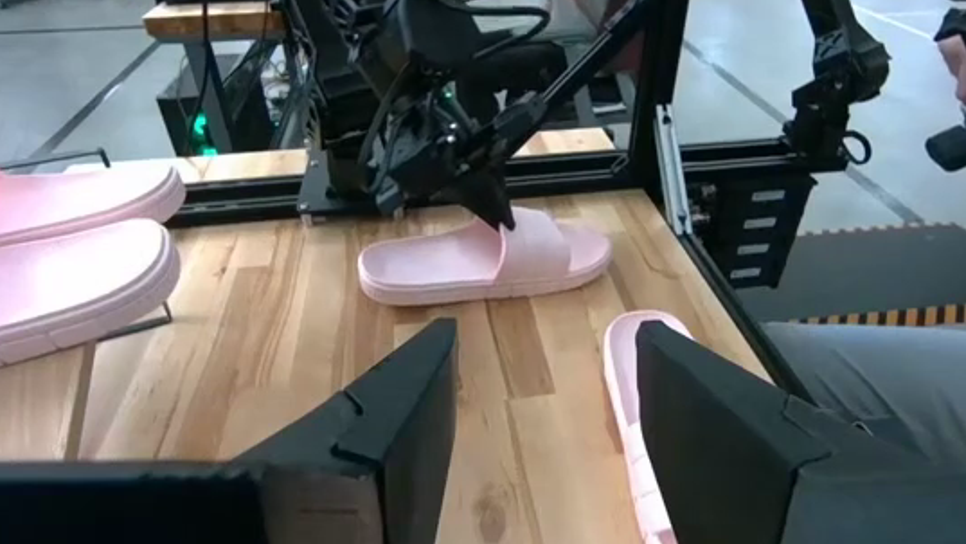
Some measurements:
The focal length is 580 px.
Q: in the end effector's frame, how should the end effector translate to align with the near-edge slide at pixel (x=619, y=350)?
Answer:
8.7 cm to the right and 19.3 cm down
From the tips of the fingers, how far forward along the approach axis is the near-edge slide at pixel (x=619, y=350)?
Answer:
33.4 cm
